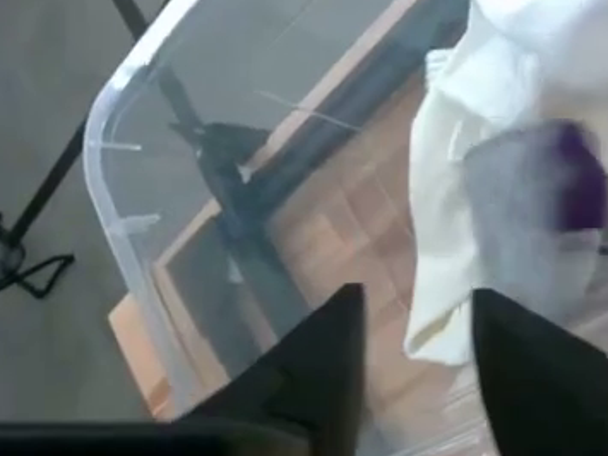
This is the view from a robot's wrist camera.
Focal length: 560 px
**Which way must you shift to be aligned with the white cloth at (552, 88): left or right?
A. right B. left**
A

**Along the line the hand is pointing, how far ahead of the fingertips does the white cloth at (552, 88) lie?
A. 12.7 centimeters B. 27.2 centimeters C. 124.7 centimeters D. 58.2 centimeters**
A

